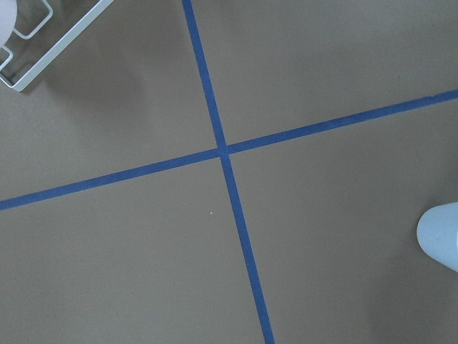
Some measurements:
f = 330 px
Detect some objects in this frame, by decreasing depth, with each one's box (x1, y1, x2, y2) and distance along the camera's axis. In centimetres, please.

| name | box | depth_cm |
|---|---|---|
| white dish rack | [0, 0, 114, 92] | 36.8 |
| white cup | [0, 0, 17, 47] | 28.3 |

